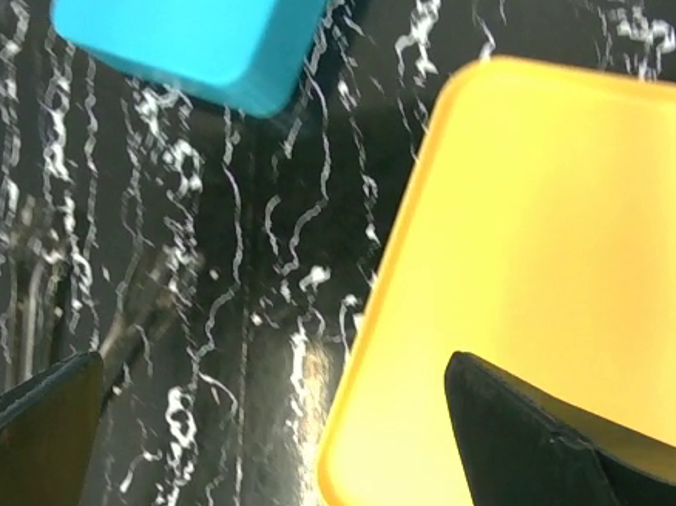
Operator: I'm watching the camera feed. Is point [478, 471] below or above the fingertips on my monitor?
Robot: In the frame, point [478, 471] is below the fingertips.
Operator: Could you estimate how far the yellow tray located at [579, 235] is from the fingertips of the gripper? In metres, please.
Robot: roughly 0.271 metres
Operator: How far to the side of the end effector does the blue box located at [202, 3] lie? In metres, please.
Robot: 0.047 metres to the left to line up with the blue box located at [202, 3].
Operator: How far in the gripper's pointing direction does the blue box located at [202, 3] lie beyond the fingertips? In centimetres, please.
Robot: The blue box located at [202, 3]: 31.6 centimetres.
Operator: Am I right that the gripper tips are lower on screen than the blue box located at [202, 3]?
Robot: Yes.
